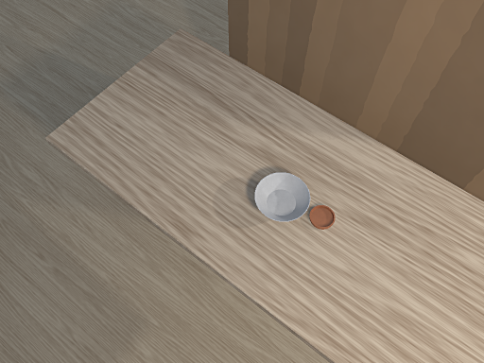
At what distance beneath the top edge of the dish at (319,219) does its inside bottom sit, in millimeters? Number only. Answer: 7
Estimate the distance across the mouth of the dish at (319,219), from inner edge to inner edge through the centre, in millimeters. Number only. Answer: 52
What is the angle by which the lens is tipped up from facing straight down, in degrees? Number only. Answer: 30
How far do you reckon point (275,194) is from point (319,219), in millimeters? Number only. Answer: 116
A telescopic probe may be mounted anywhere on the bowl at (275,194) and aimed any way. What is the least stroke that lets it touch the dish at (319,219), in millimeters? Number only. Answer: 23
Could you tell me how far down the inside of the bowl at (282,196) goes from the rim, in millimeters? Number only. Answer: 31
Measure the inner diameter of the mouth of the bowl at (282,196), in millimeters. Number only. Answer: 123
